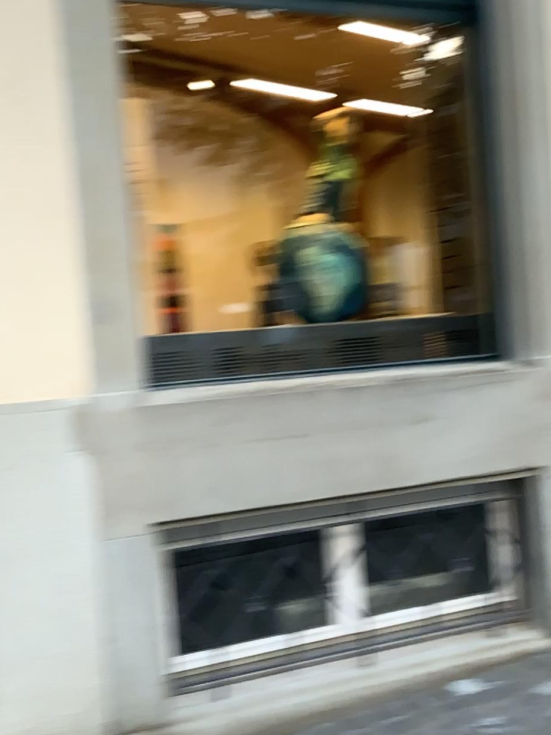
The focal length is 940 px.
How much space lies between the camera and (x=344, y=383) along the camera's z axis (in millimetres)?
3146

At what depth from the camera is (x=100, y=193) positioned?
2.88 meters

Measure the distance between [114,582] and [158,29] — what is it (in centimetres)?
171

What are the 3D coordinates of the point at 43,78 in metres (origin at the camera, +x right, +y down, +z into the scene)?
(-0.69, -0.86, 2.82)

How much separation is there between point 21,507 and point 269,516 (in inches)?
30.3

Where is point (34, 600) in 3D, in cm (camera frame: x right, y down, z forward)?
(-71, 68, 281)

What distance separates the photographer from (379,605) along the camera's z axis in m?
3.34

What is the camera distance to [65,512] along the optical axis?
2.84 meters

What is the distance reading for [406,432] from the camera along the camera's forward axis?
319cm

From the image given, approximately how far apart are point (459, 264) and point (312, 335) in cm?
75

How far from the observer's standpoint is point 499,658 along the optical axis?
332cm

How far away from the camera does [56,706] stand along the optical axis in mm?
2831

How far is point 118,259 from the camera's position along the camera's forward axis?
291 centimetres

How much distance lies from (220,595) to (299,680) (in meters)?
0.41

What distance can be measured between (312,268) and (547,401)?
98 cm

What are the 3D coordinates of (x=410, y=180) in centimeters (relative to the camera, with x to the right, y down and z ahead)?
(53, -74, 369)

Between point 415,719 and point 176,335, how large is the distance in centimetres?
145

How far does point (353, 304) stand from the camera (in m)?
3.60
